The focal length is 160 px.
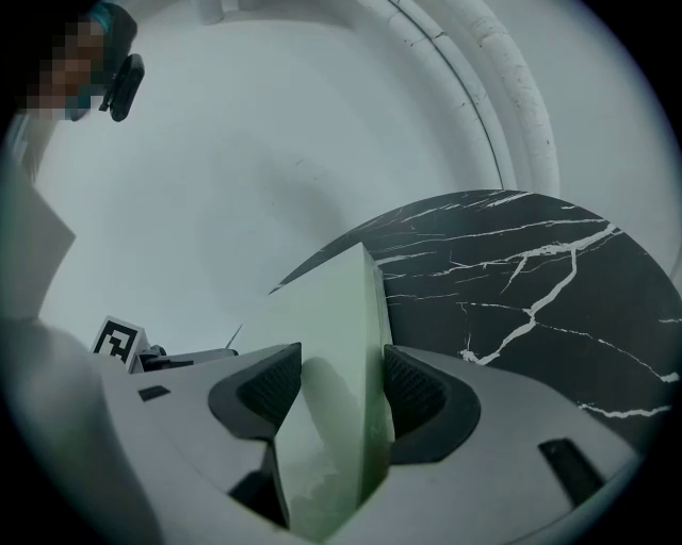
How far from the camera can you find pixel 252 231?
49.1cm

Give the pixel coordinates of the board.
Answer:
[342,361]

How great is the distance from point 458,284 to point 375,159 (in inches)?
22.32

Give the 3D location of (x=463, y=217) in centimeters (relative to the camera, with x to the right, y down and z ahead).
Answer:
(19.1, -8.2, 21.3)

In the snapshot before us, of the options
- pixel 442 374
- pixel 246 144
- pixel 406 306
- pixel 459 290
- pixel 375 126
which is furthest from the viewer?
pixel 375 126

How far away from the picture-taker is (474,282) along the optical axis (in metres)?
0.14

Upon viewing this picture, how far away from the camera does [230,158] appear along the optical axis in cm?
40.0

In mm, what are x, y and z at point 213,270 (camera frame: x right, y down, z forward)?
(-456, 6, 484)

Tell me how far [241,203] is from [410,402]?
23.92 inches

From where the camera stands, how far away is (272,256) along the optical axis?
531 millimetres

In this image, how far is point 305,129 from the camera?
0.43m

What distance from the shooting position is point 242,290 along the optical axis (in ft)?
1.74

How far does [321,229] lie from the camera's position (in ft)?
1.80

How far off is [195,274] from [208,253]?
97mm

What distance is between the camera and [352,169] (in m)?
0.51

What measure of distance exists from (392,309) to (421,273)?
0.06 metres

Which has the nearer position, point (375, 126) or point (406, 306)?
point (406, 306)

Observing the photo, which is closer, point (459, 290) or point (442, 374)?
point (442, 374)
